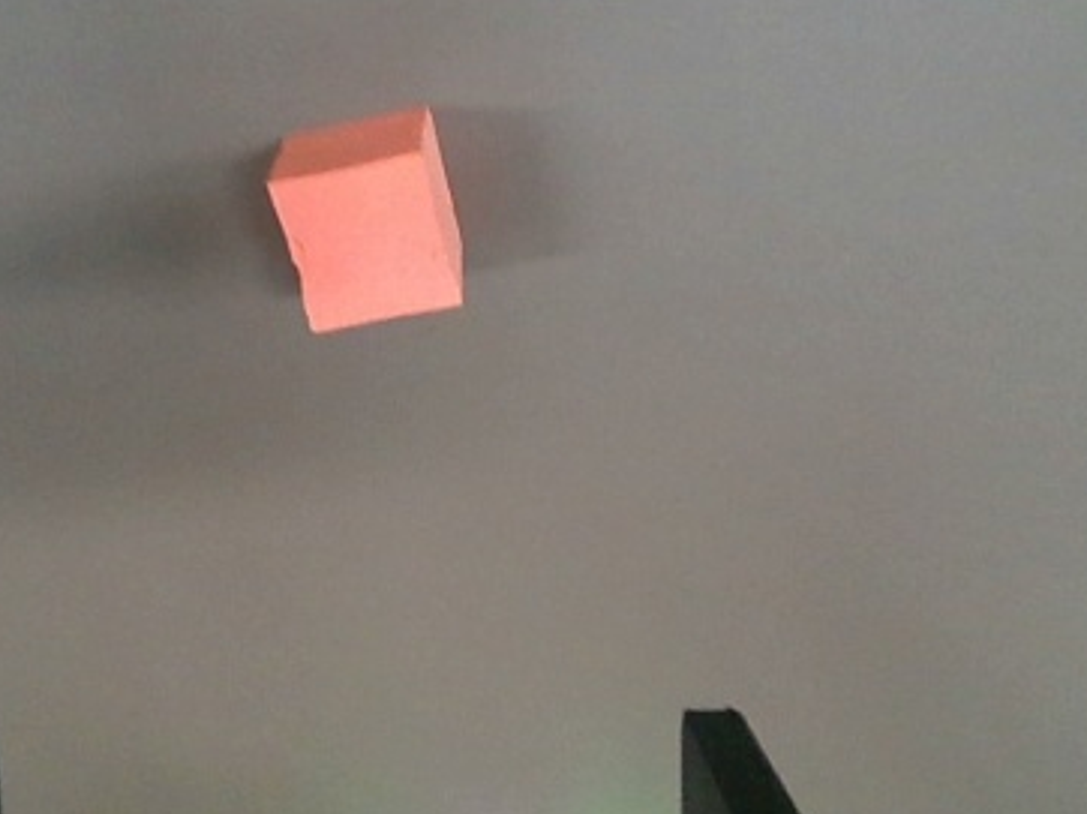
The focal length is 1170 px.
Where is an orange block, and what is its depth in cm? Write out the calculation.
Position in the image: (361, 196)
Edge pixels: (345, 126), (387, 319)
Size in the image = sqrt((387 - 345)^2 + (319 - 126)^2) = 198 px
Real size: about 7.8 cm
Distance = focal length * real size / size in the image = 1170 * 7.8 / 198 = 46.1 cm
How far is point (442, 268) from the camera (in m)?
0.433
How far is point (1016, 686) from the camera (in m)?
0.589
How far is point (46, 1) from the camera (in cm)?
45.1
